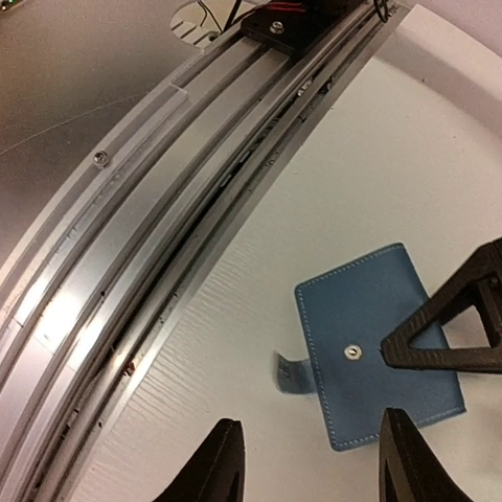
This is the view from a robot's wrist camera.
Moving straight along its axis, the tool tip reaches the level of the blue card holder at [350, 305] after 11 cm.
I need to move sideways to line up with the blue card holder, and the move is 3 cm to the right.
